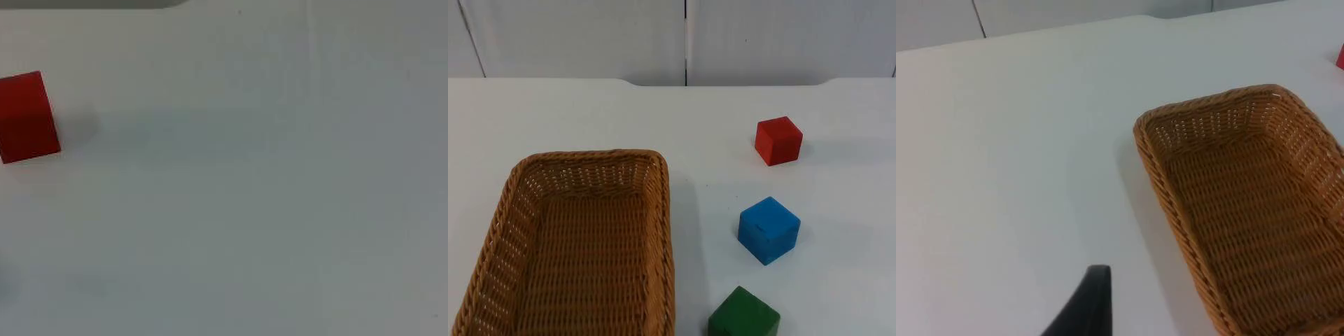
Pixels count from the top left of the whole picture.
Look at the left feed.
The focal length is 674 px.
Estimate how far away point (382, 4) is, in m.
0.71
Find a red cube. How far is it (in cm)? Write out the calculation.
Position in the image: (20, 114)
Endpoints: (10, 77), (31, 157)
Size in the image = sqrt((31 - 10)**2 + (157 - 77)**2) = 83 px
Real size ~ 6.7 cm
Depth = focal length * real size / size in the image = 674 * 6.7 / 83 = 54.4 cm
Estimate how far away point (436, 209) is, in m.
0.52
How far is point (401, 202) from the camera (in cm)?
52.8
